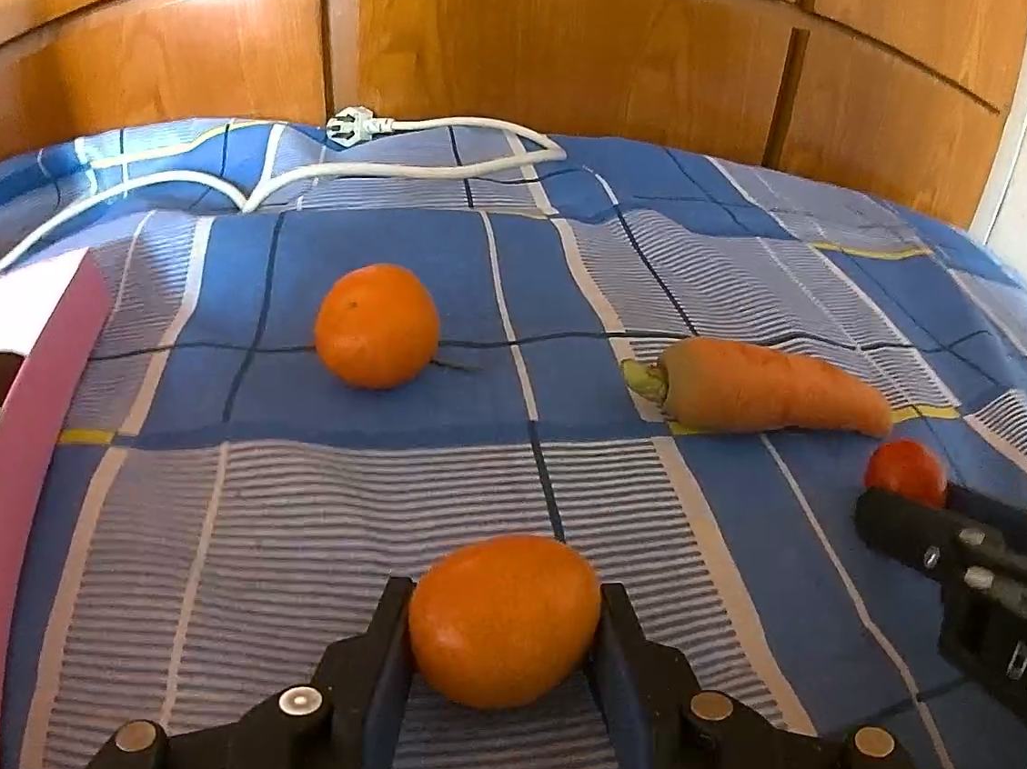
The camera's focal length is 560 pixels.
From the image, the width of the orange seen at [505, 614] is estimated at 3.6 cm.
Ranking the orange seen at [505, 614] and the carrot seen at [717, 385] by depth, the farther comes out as the carrot.
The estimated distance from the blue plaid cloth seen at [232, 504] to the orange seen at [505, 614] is 8.5 cm.
